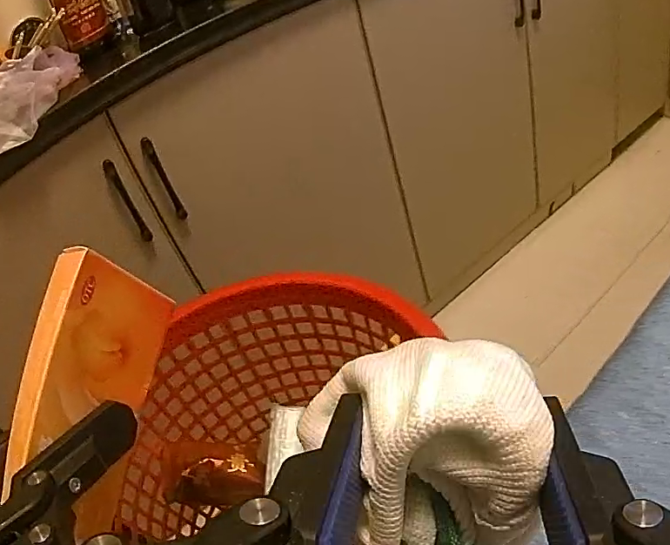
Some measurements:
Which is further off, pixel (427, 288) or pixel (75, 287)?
pixel (427, 288)
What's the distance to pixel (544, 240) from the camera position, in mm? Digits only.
1268
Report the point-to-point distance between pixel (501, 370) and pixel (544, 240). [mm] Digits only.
1271
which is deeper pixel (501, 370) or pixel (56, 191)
pixel (56, 191)
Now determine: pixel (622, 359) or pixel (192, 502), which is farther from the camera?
pixel (192, 502)
